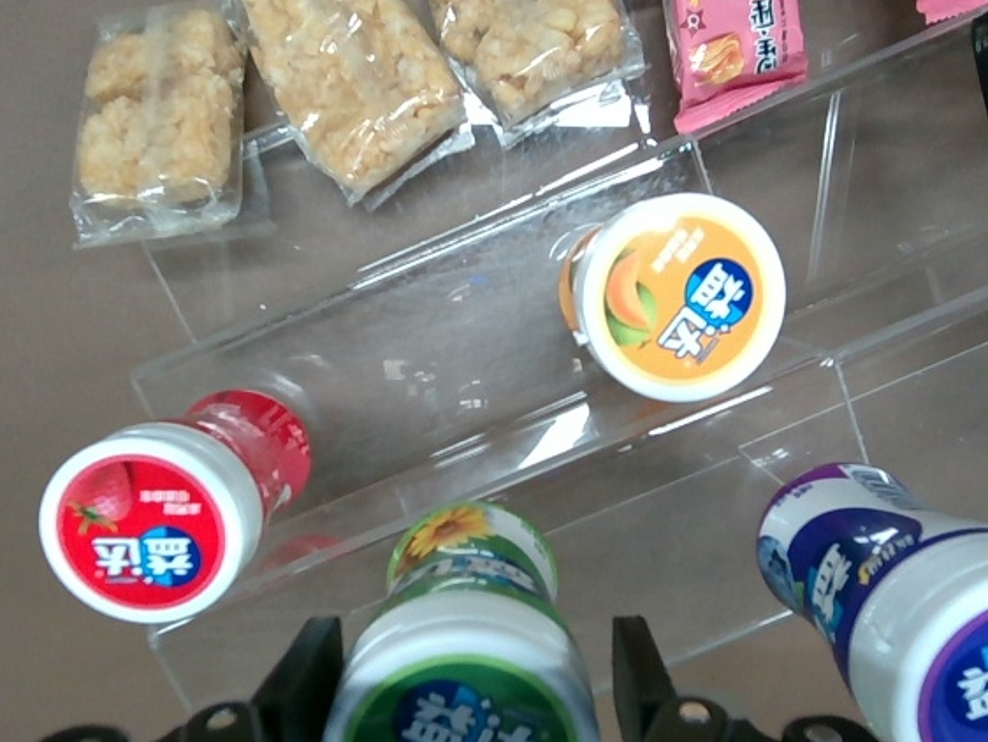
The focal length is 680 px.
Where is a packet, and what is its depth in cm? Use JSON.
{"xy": [737, 46], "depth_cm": 26.4}
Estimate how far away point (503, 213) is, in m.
0.331
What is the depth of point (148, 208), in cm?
27.7
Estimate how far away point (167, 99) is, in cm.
28.0
